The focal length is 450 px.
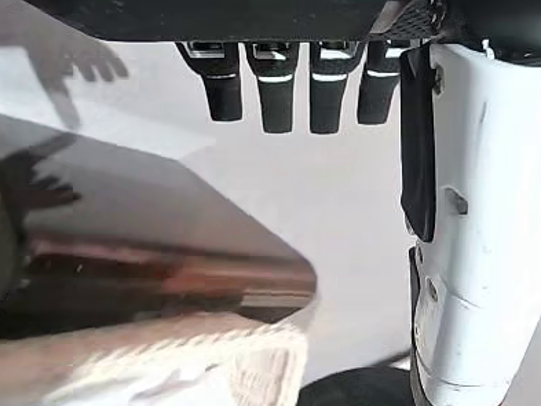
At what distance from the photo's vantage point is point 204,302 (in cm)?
35.1

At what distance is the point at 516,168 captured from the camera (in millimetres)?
61

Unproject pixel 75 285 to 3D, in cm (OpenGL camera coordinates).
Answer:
(-12.1, -5.0, -29.3)

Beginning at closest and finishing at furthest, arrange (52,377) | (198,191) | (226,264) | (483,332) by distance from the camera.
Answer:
(483,332), (52,377), (226,264), (198,191)

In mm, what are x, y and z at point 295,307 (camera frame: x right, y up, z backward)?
(22, -92, -409)

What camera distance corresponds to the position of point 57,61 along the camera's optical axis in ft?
1.77

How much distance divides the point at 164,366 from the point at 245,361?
68mm

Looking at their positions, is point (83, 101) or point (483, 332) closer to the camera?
point (483, 332)

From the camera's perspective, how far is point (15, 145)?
0.51 meters

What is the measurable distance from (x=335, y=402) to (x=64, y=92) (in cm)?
50.1

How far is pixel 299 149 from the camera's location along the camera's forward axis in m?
0.79

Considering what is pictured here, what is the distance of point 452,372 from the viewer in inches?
3.61

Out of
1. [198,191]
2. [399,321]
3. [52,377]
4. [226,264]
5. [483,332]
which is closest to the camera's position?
[483,332]

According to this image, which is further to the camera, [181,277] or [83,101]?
[83,101]

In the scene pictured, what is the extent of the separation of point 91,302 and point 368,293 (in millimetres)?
796

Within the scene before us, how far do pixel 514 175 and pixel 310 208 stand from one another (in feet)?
2.57

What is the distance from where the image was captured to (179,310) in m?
0.34

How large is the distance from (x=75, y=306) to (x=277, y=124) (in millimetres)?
180

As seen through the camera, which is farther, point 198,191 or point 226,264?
point 198,191

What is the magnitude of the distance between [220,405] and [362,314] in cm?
73.0

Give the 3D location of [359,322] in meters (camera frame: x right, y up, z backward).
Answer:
(0.200, -0.266, -1.020)

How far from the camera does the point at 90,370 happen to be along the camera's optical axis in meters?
0.26

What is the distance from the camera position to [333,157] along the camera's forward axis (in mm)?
843
